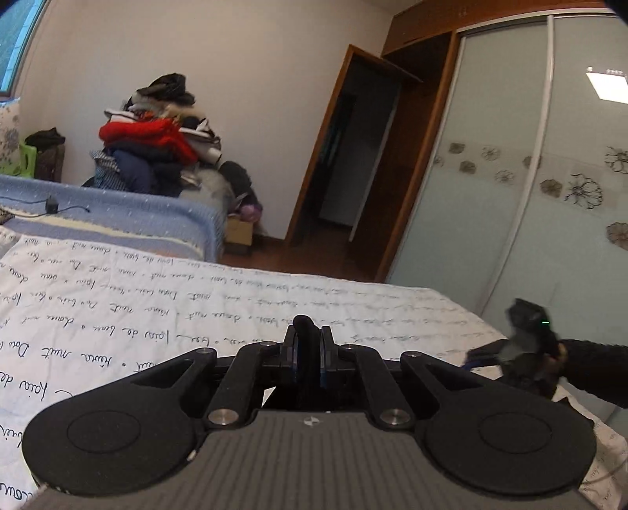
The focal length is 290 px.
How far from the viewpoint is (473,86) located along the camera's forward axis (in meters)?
1.265

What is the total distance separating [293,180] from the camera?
251.9cm

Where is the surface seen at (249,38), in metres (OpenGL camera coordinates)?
(-0.511, 1.907, -1.885)

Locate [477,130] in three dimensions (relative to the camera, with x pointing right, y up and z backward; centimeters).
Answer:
(88.7, 71.3, -125.4)

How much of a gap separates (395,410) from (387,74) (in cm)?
328.7

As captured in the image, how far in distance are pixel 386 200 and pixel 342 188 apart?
4.901 feet

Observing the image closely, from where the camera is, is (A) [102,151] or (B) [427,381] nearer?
(B) [427,381]

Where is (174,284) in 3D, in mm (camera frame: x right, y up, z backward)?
(-255, -37, -507)

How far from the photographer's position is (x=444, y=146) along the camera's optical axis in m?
1.501

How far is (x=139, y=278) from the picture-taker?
0.479 metres

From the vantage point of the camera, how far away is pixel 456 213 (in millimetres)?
1359

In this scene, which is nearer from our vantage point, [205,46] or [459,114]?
[459,114]

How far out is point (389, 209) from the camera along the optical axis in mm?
2475

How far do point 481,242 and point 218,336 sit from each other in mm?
1211

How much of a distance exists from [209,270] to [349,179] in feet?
11.720

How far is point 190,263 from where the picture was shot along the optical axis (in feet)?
1.990

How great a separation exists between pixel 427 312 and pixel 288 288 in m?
0.397

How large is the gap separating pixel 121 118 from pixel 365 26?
2358 millimetres

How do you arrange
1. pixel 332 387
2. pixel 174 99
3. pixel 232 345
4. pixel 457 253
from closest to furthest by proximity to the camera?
pixel 332 387 → pixel 232 345 → pixel 457 253 → pixel 174 99

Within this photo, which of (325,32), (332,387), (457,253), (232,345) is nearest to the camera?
(332,387)

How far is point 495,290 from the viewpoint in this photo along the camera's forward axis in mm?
1061

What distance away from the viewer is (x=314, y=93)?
2277 millimetres

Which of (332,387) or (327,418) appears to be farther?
(332,387)
